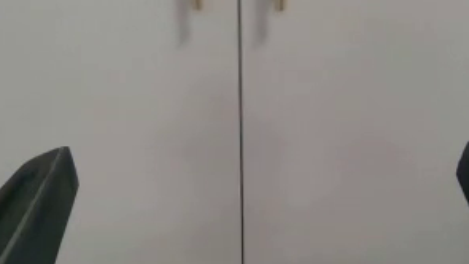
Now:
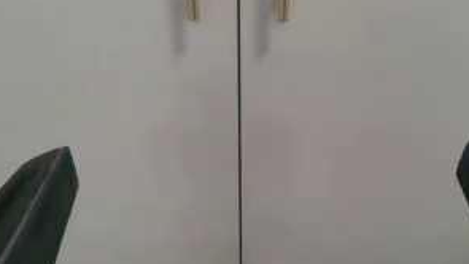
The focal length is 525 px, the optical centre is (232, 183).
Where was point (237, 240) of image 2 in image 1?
[239, 224]
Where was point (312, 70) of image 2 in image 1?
[308, 58]
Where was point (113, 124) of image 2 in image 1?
[121, 112]
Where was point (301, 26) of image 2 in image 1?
[297, 15]
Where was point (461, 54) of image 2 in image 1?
[448, 41]
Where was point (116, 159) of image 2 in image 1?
[124, 145]
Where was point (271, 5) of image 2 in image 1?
out of view
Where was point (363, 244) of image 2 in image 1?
[359, 226]
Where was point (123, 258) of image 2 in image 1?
[129, 242]
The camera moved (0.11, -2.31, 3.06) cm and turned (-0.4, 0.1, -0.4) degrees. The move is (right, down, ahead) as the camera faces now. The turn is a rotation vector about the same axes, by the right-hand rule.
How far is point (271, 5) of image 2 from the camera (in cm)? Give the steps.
In image 1: out of view, so can't triangulate
Depth by eye ≈ 46.2 cm
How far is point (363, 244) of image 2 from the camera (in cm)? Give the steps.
In image 1: (359, 226)
Lens distortion: small
Corrected for the turn = (359, 226) rotated by (0.4, -0.1, 0.4) degrees = (358, 223)
Disparity in y = 223 − 244 = -21 px
Pixels from centre = 223 − 183 = 40 px
Depth = (focal length × move down − pixels from centre × move ahead) ÷ disparity = (525 × (-2.31) − 40 × 3.06) ÷ (-21) = (-1212.75 − 122.4) ÷ (-21) = -1335.15 ÷ (-21) = 63.6 cm
